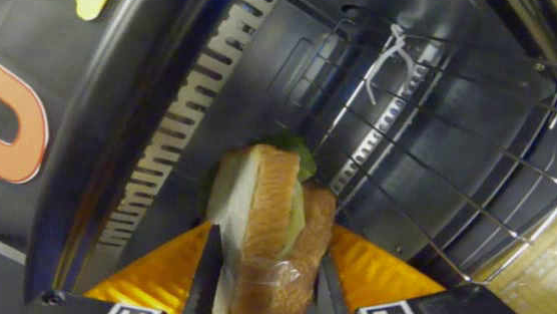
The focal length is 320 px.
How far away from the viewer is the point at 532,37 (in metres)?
0.097

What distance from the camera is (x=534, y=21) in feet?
0.284

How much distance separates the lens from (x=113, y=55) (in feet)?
0.199

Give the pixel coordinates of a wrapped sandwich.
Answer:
(269,230)

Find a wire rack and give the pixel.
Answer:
(468, 130)

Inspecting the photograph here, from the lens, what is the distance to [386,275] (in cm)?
10.2

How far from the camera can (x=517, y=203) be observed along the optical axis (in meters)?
0.117

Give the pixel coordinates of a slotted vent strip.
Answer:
[208,79]

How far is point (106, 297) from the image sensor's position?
3.20 inches

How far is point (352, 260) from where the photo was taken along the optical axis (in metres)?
0.114

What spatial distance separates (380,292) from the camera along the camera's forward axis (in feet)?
0.304
